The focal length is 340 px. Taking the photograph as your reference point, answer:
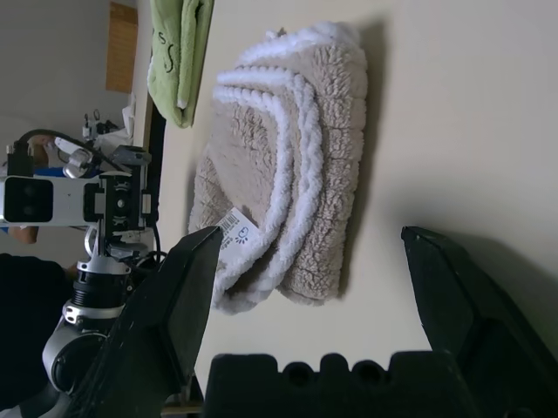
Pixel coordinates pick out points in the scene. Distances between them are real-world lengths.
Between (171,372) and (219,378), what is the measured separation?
0.085ft

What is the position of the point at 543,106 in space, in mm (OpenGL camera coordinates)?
(70, 27, -89)

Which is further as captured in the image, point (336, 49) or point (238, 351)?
point (238, 351)

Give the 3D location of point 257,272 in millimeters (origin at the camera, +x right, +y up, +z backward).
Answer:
(-8, -31, -172)

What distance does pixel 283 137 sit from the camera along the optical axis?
156mm

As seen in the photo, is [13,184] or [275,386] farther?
[13,184]

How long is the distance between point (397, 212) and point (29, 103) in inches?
89.64

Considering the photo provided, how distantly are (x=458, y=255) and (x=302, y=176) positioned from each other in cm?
7.2

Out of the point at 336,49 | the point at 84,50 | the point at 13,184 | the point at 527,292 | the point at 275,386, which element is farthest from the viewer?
the point at 84,50

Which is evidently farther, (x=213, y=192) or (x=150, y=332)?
(x=213, y=192)

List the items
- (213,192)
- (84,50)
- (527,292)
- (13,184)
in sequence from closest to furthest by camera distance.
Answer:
(527,292) < (213,192) < (13,184) < (84,50)

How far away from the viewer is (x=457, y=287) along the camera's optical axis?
8.4 centimetres

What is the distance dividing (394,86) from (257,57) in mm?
81

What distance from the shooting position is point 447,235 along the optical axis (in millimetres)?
110

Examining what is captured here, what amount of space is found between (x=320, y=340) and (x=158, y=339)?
112mm

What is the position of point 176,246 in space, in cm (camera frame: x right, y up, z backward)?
(-3.0, -1.1, -10.4)

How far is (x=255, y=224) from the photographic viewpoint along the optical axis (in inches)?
7.09

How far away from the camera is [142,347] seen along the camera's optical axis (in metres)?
0.073

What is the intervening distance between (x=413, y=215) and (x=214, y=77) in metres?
0.329

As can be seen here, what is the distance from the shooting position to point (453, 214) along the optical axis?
10.9 centimetres

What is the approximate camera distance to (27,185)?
314 millimetres

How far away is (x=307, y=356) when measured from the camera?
7.04 inches

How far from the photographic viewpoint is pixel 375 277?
13.9 centimetres
